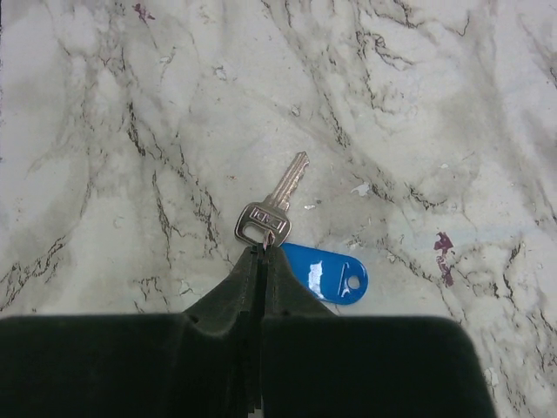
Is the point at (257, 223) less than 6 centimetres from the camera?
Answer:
No
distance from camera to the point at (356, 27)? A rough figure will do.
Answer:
19 centimetres
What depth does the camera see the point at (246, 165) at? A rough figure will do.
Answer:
17 centimetres
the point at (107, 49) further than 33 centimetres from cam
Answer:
No
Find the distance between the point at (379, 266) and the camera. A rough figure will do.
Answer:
16 centimetres
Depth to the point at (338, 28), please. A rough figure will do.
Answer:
19 centimetres
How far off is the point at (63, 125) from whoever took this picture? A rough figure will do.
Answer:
17 centimetres
